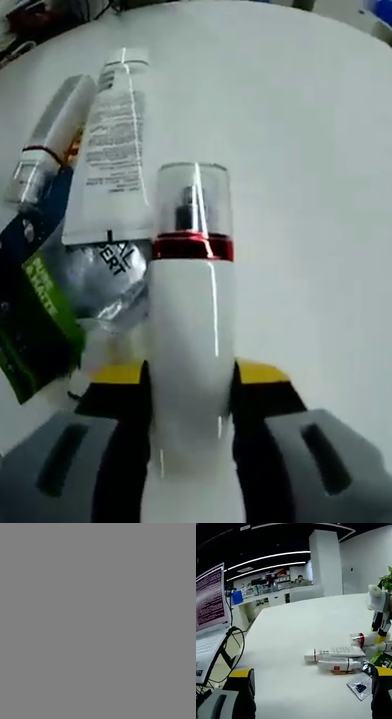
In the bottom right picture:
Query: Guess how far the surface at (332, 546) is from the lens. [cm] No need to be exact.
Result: Around 216 cm
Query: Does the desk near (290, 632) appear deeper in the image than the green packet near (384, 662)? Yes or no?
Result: Yes
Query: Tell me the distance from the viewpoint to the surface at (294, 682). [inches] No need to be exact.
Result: Around 9 in
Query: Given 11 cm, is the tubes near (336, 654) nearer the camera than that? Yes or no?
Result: No
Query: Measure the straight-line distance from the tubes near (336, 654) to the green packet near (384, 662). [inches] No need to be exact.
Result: Around 6 in
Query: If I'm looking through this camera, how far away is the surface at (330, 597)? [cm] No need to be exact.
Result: Around 109 cm
